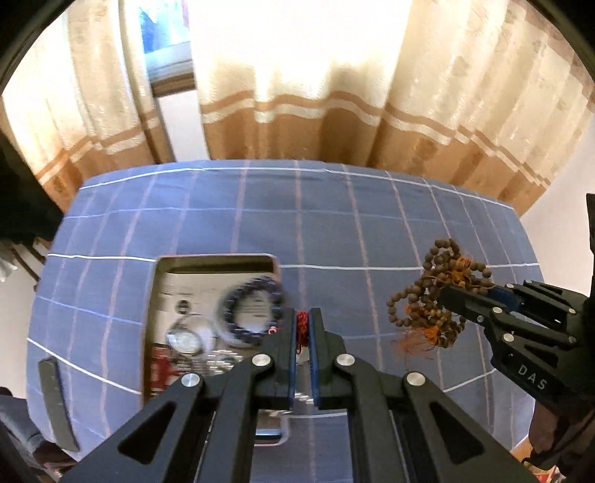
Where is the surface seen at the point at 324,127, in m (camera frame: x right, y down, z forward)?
(0.083, -0.425, 0.674)

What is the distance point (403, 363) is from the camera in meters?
0.239

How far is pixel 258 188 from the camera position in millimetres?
350

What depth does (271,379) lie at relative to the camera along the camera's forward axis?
0.239ft

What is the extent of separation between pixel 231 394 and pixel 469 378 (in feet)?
1.104

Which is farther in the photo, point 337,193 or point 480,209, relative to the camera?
point 480,209

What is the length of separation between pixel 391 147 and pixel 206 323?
0.760 meters

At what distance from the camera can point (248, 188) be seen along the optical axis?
1.141 ft

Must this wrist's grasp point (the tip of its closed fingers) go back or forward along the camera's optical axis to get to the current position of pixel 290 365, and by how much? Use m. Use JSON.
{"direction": "back", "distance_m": 0.053}

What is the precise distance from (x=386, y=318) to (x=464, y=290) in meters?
0.151

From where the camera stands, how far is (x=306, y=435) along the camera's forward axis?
0.627 ft

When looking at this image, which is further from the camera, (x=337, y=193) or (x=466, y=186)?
(x=466, y=186)

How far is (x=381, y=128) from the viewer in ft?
2.117

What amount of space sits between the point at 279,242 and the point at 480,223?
0.420m

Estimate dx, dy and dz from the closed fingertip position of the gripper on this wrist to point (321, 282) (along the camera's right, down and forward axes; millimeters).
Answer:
(28, -1, 155)

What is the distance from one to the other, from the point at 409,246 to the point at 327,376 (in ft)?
0.991

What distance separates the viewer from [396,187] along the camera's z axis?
0.383 metres

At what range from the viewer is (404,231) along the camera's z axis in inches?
13.26

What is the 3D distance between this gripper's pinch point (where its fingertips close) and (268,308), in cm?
13.9

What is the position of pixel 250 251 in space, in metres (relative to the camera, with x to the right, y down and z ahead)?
(-0.066, -0.006, 0.298)

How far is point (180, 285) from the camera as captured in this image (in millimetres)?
263

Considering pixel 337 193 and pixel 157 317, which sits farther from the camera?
pixel 337 193

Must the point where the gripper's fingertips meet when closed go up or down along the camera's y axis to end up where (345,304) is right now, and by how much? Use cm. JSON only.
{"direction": "down", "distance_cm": 2.5}

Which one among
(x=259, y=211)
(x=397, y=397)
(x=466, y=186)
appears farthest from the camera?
(x=466, y=186)

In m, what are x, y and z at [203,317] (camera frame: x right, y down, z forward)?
(-0.114, 0.073, 0.248)

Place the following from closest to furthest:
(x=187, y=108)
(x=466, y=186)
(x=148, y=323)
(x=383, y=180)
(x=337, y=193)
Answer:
(x=148, y=323)
(x=337, y=193)
(x=383, y=180)
(x=187, y=108)
(x=466, y=186)
